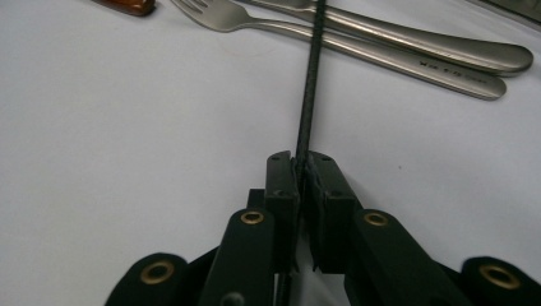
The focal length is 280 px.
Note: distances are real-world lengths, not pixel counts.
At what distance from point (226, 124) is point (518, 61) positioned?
0.439 ft

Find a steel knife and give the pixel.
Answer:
[447, 45]

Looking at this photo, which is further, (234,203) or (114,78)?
(114,78)

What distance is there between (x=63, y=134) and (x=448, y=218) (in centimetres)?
17.2

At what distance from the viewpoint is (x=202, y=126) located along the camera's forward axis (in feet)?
0.42

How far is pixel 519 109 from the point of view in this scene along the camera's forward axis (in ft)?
0.39

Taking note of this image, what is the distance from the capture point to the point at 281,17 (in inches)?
6.11

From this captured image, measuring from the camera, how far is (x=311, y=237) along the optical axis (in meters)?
0.08

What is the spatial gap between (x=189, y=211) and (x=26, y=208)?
2.87 inches

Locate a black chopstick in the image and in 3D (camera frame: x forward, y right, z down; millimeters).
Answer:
[311, 82], at (132, 20, -34)

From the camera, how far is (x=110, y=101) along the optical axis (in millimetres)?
140

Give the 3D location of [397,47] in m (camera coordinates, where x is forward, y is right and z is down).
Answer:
(0.138, 0.064, -0.053)

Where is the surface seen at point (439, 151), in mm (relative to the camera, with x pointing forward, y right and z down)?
(113, 69, -1)

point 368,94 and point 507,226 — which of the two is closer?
point 507,226

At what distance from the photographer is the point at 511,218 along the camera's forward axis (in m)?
0.10

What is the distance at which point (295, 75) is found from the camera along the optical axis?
13.7cm

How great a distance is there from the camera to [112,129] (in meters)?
0.13

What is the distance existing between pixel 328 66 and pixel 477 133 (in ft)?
0.23

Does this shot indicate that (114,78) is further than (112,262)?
Yes
